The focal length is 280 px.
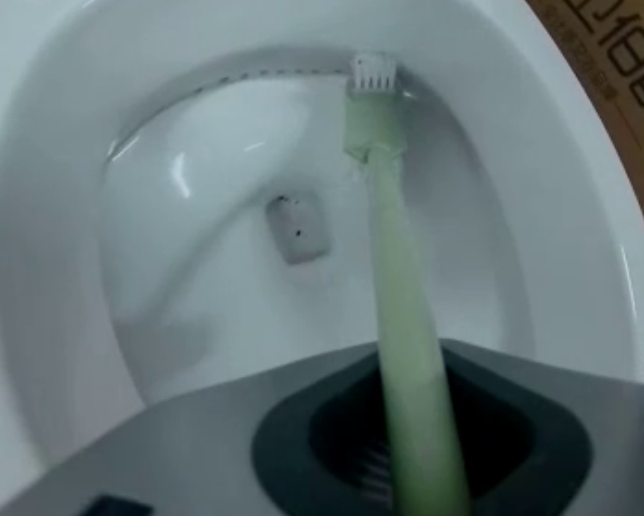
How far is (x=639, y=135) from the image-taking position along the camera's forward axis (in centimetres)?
18.8

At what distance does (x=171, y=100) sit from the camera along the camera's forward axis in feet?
0.623

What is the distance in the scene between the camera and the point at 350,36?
16.3cm

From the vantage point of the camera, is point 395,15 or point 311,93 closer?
point 395,15

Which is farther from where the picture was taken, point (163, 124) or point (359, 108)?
point (163, 124)

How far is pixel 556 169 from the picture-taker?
11.2cm

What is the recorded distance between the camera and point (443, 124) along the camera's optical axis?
0.675ft

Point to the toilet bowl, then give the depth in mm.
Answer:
[563, 272], 122 mm

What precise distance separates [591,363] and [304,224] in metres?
0.316

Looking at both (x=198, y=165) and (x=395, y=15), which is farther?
(x=198, y=165)

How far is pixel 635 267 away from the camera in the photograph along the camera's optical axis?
0.087 meters

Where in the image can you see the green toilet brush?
(389,272)

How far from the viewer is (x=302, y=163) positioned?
0.282m

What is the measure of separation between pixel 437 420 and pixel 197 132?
25.7 cm

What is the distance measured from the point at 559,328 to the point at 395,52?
0.222 metres

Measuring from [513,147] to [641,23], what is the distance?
1.063 ft

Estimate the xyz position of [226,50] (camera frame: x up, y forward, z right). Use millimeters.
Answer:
(137, 165, -75)

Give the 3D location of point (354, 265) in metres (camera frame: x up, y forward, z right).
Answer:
(-0.009, 0.323, 0.036)

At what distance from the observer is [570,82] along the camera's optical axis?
0.332ft
